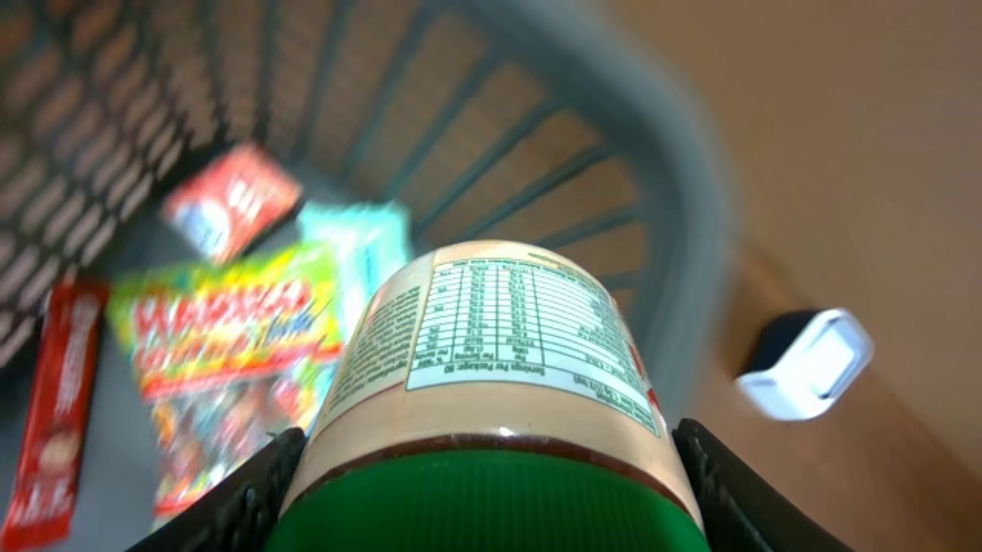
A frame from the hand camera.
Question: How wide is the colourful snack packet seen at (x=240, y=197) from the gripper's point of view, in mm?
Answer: 79 millimeters wide.

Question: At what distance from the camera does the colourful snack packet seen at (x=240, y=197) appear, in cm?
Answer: About 34.6 centimeters from the camera.

